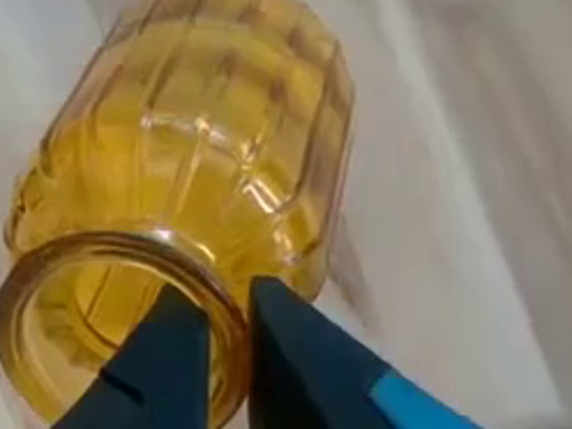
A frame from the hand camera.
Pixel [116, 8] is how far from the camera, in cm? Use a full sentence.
Looking through the camera, pixel [116, 8] is about 25.1 cm away.
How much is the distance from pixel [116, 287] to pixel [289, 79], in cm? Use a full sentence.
Taking depth into account, pixel [116, 287] and pixel [289, 79] are 5.1 cm apart.
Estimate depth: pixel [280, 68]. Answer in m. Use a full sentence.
The distance between the lens and pixel [280, 68] is 0.133 m.
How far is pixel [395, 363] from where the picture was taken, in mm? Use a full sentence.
From where the picture was taken, pixel [395, 363] is about 272 mm away.
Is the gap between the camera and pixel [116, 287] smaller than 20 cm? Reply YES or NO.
YES
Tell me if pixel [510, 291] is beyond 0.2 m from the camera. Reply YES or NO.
YES
